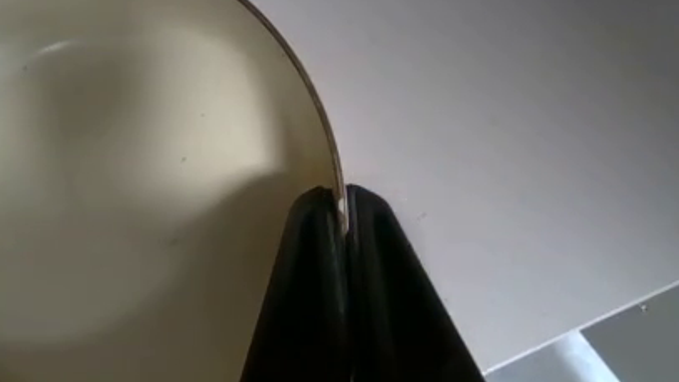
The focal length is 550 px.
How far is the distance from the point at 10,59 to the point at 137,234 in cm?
7.5

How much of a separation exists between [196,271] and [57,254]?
0.050m

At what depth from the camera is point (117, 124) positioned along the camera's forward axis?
18.4cm

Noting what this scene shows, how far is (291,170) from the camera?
0.169 meters

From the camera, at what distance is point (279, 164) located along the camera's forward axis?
170mm

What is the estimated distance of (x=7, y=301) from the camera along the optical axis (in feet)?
0.591

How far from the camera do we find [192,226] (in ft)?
0.596

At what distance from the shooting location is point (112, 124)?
7.24 inches

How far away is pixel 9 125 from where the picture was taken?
0.185 meters

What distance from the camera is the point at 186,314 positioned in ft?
0.589

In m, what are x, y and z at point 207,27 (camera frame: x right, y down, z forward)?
(-0.041, -0.051, 0.169)

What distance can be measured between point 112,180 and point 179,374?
70mm

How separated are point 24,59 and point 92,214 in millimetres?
58

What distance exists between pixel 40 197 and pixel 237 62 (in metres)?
0.086

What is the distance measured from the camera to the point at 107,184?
185 mm

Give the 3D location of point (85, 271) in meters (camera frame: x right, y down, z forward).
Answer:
(-0.089, 0.028, 0.183)

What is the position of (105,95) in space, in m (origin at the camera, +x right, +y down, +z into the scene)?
(-0.080, -0.033, 0.183)
